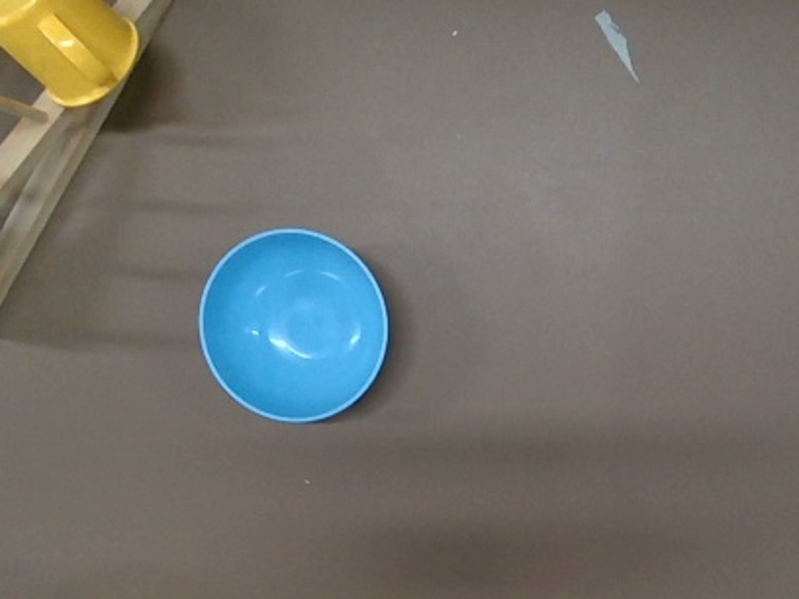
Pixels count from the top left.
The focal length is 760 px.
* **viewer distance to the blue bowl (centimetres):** 56.4
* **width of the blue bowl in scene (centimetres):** 13.1
